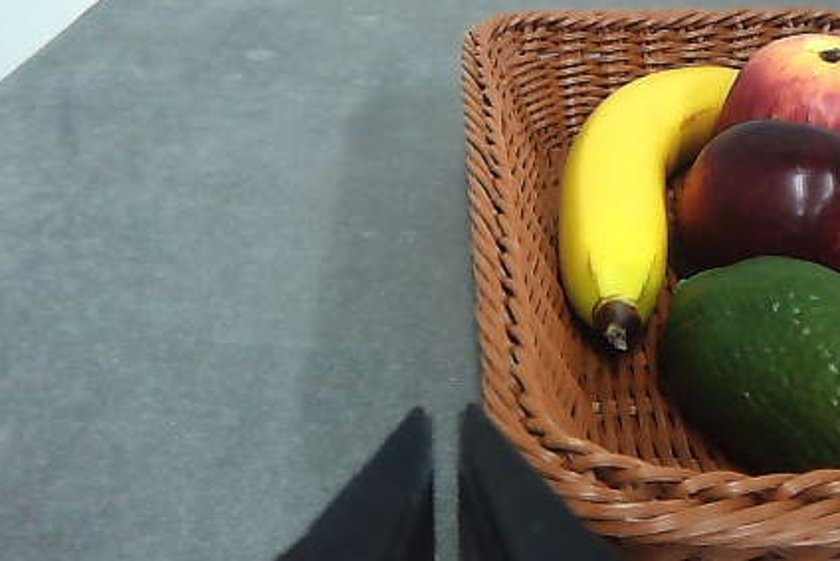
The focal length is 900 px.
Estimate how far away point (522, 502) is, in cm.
9.3
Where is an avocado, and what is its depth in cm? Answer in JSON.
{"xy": [809, 365], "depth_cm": 22.9}
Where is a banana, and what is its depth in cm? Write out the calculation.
Pixel: (621, 197)
Endpoints: (564, 170), (666, 207)
Size in pixels = sqrt((666 - 564)^2 + (207 - 170)^2) = 109 px
True size: about 4.0 cm
Depth = focal length * true size / size in pixels = 900 * 4.0 / 109 = 33.0 cm
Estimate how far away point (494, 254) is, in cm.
26.0
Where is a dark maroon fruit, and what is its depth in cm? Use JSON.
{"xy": [773, 193], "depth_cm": 29.0}
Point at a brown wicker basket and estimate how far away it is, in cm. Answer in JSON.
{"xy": [496, 256], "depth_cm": 25.8}
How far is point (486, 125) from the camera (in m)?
0.328
